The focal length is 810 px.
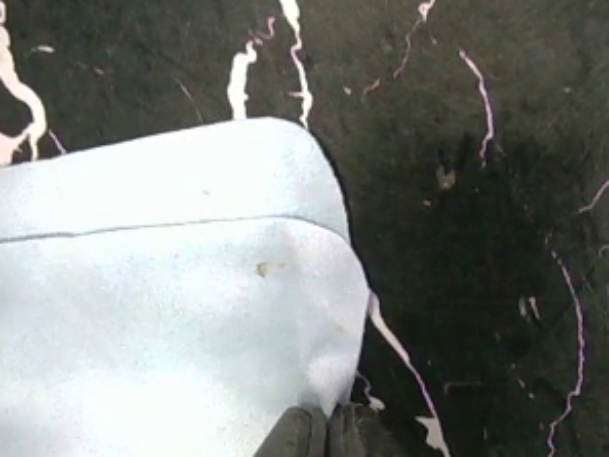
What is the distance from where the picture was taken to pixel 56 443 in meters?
0.174

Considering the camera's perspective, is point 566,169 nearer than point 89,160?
Yes

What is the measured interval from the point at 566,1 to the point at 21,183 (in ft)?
0.329

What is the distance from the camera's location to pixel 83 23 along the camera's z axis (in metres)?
0.139

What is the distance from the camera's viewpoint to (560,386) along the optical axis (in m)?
0.133

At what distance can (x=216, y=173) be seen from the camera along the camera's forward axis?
14.0 cm

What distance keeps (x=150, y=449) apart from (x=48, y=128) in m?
0.068

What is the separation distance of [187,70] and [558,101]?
5.9cm

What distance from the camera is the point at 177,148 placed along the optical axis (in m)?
0.141

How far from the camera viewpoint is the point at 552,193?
4.83 inches

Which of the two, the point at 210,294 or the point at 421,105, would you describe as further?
the point at 210,294

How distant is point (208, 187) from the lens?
0.142m

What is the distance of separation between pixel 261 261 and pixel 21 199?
0.049 meters

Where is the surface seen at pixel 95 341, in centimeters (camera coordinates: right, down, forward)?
(-4.1, 2.3, 16.1)

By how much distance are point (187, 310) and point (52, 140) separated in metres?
0.039

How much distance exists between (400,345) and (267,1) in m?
0.061

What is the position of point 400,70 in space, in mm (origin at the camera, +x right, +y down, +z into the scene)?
(15, -24, 124)

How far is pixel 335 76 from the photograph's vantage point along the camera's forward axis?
128mm

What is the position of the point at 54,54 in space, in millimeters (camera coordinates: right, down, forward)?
(-42, -29, 142)

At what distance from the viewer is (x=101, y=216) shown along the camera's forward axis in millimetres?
151
